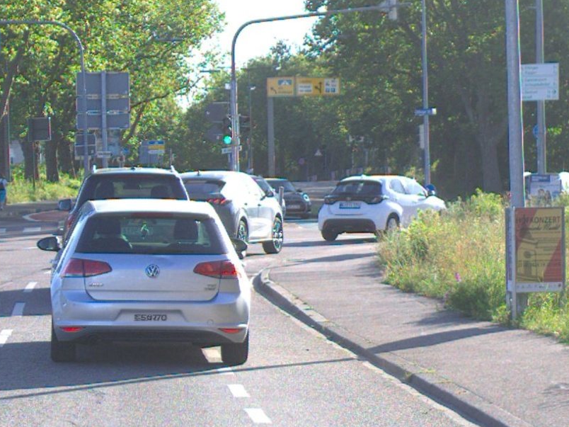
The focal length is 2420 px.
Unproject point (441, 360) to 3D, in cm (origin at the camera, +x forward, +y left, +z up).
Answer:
(2235, -144, -133)

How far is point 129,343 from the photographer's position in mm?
20541

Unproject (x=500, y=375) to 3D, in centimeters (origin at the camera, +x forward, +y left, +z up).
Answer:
(2022, -179, -134)

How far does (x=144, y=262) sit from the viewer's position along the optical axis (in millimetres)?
20619

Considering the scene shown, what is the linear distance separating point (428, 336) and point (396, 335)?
1.20 feet

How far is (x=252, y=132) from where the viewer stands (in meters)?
68.3

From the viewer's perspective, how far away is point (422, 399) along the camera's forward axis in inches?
748

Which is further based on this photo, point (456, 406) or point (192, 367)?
point (192, 367)

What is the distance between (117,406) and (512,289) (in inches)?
394

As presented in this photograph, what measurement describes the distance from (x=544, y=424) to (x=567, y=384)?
9.72ft

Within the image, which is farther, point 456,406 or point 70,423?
point 456,406

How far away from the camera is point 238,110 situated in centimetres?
7194

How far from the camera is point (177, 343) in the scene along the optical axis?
20.5 m

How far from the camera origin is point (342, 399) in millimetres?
18788

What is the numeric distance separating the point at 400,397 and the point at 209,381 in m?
1.76

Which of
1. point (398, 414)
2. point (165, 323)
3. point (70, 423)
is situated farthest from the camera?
point (165, 323)

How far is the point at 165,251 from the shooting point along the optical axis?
67.4 ft

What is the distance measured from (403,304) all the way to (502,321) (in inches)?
187

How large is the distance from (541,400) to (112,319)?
4.23 m

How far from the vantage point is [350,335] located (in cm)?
2685

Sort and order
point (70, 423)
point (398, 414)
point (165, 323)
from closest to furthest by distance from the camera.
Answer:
point (70, 423) < point (398, 414) < point (165, 323)

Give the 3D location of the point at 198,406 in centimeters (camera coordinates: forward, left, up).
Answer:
(1779, 63, -141)
